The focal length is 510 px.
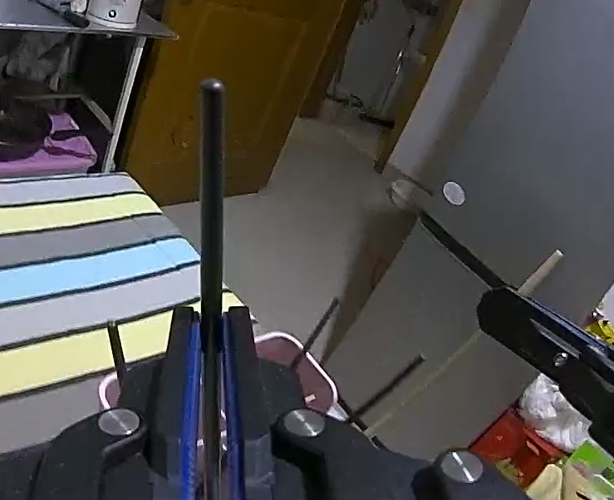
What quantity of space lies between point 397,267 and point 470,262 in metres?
0.217

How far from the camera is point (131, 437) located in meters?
0.077

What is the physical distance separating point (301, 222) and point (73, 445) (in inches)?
88.72

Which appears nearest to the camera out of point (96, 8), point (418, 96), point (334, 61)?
point (96, 8)

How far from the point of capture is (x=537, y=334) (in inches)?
6.66

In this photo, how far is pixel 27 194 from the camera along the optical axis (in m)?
0.567

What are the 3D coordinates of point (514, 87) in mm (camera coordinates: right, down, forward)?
(484, -347, 1053)

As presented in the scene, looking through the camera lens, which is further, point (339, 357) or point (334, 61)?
point (334, 61)

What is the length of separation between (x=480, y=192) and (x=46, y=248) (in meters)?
0.957

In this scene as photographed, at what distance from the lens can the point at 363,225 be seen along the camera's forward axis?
2553 millimetres

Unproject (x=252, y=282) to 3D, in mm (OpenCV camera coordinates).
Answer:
(-191, 117, 1821)

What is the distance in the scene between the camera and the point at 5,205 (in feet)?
1.737

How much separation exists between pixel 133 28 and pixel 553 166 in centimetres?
111.9

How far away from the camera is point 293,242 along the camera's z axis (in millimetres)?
2157

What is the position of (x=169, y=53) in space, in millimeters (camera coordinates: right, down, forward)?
(-426, -619, 1487)

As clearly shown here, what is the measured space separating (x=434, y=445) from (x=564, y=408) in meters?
0.379

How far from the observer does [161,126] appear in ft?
5.478

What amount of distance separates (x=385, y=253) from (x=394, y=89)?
77.79 inches

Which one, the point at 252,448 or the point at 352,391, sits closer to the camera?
the point at 252,448

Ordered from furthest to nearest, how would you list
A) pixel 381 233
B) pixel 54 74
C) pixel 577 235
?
pixel 381 233 > pixel 54 74 > pixel 577 235

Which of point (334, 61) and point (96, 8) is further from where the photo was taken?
point (334, 61)

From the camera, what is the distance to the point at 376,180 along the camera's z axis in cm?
315.9

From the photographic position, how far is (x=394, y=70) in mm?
3868
